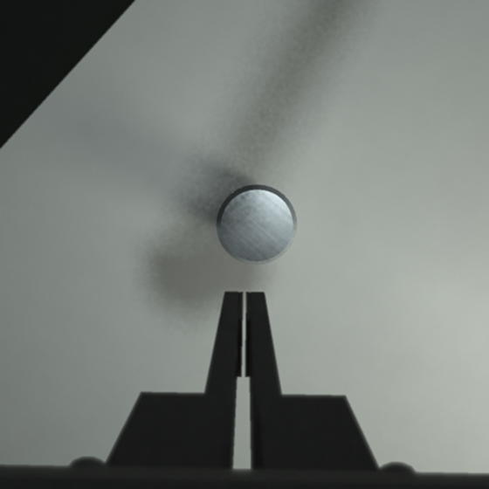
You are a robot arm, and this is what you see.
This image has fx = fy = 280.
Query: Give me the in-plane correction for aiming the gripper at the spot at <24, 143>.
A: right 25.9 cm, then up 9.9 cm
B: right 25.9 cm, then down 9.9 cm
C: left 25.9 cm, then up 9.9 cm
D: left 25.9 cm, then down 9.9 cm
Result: C: left 25.9 cm, then up 9.9 cm
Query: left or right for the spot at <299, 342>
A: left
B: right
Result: B: right
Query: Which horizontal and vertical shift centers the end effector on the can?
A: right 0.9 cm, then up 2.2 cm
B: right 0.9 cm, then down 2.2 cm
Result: A: right 0.9 cm, then up 2.2 cm
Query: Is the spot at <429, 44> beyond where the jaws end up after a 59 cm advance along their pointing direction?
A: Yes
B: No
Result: B: No
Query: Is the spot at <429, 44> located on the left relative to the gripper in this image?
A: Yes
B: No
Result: B: No
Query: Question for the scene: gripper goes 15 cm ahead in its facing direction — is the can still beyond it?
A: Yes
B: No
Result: B: No
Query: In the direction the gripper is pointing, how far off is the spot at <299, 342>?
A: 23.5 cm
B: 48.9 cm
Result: A: 23.5 cm
